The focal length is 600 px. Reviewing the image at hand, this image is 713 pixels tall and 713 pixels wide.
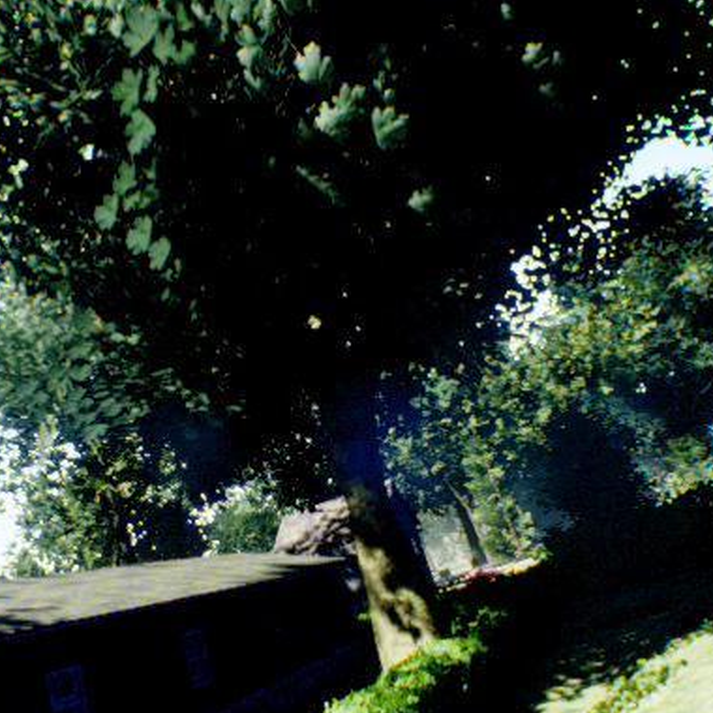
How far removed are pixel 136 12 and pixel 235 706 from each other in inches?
687

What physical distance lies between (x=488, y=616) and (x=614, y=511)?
46.4 ft

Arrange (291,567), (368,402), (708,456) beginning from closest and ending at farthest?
1. (368,402)
2. (291,567)
3. (708,456)

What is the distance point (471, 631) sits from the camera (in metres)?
13.8

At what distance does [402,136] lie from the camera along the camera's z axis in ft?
23.9

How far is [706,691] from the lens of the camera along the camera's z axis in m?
6.07

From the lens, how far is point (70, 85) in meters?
9.70

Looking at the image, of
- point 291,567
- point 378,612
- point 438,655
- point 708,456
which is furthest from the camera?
point 708,456

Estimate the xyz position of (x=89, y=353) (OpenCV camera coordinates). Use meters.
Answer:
(-7.08, -0.01, 15.20)

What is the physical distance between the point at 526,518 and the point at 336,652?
57.0 meters

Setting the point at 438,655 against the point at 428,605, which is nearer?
the point at 438,655

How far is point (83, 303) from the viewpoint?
556 inches

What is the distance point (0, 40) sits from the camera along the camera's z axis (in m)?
9.00

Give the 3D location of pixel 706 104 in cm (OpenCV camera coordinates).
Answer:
(991, -699, 2041)

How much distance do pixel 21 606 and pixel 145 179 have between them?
33.4 ft

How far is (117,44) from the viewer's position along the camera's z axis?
9.65 meters

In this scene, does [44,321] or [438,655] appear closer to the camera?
[438,655]

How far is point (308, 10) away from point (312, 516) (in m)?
47.8

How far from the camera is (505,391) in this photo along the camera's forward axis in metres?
54.1

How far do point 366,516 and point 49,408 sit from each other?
9356 millimetres

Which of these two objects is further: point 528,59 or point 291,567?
point 291,567

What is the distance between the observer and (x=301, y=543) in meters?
50.4

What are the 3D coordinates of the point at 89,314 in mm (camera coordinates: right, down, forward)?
(-7132, -1046, 15459)
